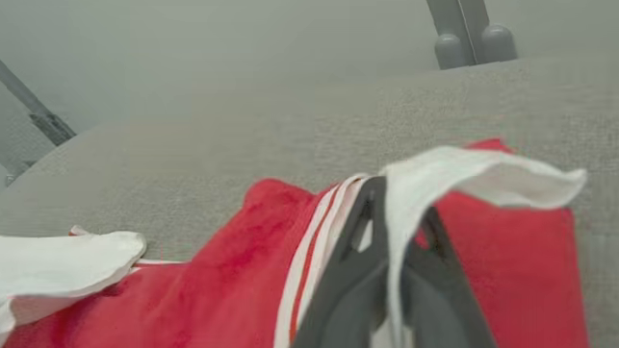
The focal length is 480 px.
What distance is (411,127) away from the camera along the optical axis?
11.48 inches

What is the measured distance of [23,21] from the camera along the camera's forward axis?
99.2cm

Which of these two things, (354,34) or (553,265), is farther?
(354,34)

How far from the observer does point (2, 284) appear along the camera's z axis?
0.301m

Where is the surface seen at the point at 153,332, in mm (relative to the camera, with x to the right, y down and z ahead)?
(-69, 71, 229)

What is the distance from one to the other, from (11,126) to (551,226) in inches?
51.44

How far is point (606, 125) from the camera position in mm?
219

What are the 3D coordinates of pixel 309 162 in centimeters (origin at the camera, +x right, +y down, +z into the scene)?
(0.1, -0.7, 31.0)

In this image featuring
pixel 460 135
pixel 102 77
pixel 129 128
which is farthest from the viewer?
pixel 102 77

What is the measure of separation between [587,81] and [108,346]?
28.5cm

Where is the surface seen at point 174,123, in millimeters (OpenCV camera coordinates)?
(-124, -48, 467)

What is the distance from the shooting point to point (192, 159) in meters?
0.386

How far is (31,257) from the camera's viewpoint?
32.1 cm

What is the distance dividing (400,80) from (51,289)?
0.257 metres

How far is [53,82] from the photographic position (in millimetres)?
1116

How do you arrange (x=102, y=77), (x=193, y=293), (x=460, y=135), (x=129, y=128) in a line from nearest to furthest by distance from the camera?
1. (x=193, y=293)
2. (x=460, y=135)
3. (x=129, y=128)
4. (x=102, y=77)

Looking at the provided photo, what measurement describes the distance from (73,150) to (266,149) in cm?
29.7

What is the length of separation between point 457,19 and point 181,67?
0.522 m

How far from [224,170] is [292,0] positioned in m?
0.420

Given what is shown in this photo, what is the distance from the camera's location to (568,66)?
27.4cm

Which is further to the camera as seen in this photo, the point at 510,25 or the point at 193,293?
the point at 510,25

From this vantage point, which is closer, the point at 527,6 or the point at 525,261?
the point at 525,261

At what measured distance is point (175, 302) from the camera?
0.233m
